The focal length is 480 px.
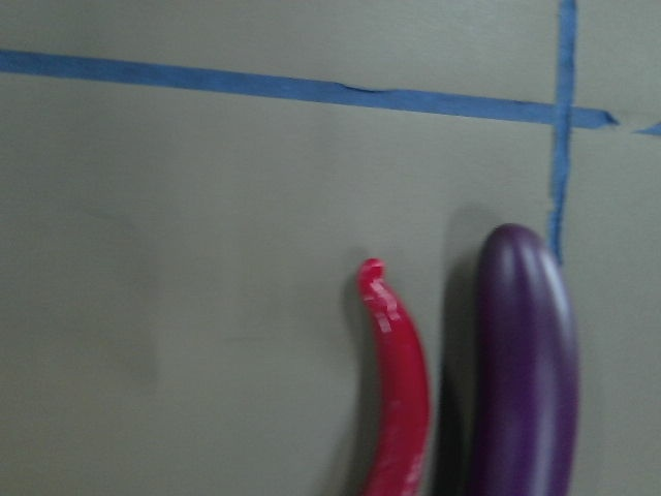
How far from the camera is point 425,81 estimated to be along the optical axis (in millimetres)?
227

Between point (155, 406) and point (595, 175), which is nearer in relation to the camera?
point (155, 406)

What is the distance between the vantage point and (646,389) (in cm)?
23.7

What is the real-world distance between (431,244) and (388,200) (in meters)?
0.029

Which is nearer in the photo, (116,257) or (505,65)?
(116,257)

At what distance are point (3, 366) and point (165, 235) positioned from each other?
0.285 feet

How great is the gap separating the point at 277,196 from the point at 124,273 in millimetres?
75

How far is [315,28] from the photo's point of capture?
222 millimetres

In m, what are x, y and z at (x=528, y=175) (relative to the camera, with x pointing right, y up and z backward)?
(0.095, 0.037, -0.233)

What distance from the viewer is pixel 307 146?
220 mm

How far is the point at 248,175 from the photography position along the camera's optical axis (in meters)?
0.217

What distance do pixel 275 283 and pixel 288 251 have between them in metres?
0.016

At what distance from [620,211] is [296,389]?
0.180 metres

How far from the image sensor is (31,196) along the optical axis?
0.206m

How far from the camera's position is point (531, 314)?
0.643 feet

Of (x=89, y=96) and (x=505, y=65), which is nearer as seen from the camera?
(x=89, y=96)

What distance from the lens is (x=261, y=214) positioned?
0.217m

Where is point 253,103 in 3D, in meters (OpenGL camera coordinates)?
(-0.035, 0.067, -0.218)

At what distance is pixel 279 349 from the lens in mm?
217

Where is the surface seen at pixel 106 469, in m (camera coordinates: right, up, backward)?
(-0.097, -0.094, -0.206)
